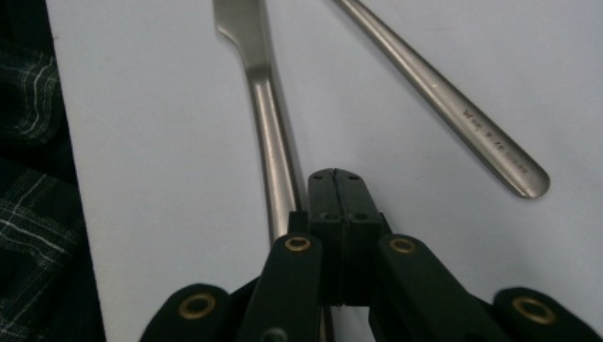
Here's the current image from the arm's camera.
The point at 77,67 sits 136 millimetres from the camera.
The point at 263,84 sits 122 millimetres from the camera.
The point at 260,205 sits 108 millimetres from the camera.
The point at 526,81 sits 114 millimetres from the camera.
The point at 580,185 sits 102 millimetres from the camera.
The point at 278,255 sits 63 millimetres from the camera.
